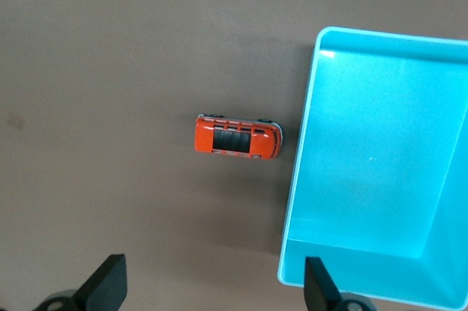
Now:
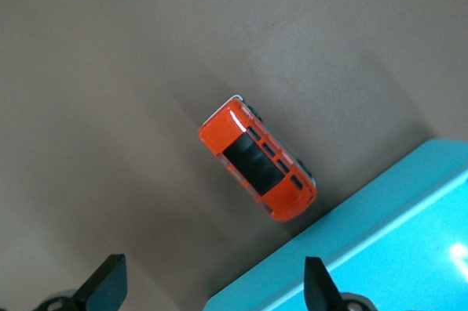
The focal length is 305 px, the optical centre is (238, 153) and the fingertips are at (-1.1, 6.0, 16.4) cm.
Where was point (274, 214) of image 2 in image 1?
[264, 156]
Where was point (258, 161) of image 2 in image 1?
[232, 137]
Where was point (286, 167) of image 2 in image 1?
[248, 128]
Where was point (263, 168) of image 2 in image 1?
[236, 139]
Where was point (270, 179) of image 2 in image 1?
[244, 141]
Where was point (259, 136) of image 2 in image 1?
[222, 125]
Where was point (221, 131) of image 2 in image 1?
[204, 138]
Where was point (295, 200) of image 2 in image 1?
[267, 140]
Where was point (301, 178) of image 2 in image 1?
[262, 127]
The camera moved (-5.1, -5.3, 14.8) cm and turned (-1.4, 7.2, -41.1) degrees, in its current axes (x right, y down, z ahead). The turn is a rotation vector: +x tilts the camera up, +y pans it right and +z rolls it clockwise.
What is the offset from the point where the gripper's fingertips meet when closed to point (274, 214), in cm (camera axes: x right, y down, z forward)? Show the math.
Match in image 1: (264, 156)
Lens distortion: small
Without the rotation = (264, 156) rotated by (1.4, -7.2, 41.1) degrees = (223, 152)
Shift in y = 152 - 214 = -62 px
Pixels from centre = 152 - 153 = -1 px
Depth = (focal length * move down - pixels from centre * move ahead) / shift = (305 * (-5.3) - (-1) * 14.8) / (-62) = (-1616.5 - (-14.8)) / (-62) = -1601.7 / (-62) = 25.8 cm
Right of the camera = (x - centre x) * depth / focal length = (274 - 238) * 25.8 / 305 = 3.0 cm
Down from the camera = (y - centre y) * depth / focal length = (214 - 153) * 25.8 / 305 = 5.2 cm
From the fingertips = (right, down, depth) - fingertips = (3.0, 5.2, 25.8) - (-1.1, 6.0, 16.4) = (4.1, -0.8, 9.4) cm
Between the fingers? no
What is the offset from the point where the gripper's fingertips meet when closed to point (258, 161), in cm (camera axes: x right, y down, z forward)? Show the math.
Match in image 1: (232, 137)
Lens distortion: small
Without the rotation = (232, 137) rotated by (1.4, -7.2, 41.1) degrees = (211, 117)
Shift in x = 211 - 258 = -47 px
Pixels from centre = 211 - 238 = -27 px
Depth = (focal length * move right - pixels from centre * move ahead) / shift = (305 * (-5.1) - (-27) * 14.8) / (-47) = (-1555.5 - (-399.6)) / (-47) = -1155.9 / (-47) = 24.6 cm
Right of the camera = (x - centre x) * depth / focal length = (258 - 238) * 24.6 / 305 = 1.6 cm
Down from the camera = (y - centre y) * depth / focal length = (161 - 153) * 24.6 / 305 = 0.6 cm
From the fingertips = (right, down, depth) - fingertips = (1.6, 0.6, 24.6) - (-1.1, 6.0, 16.4) = (2.7, -5.4, 8.2) cm
Between the fingers? no
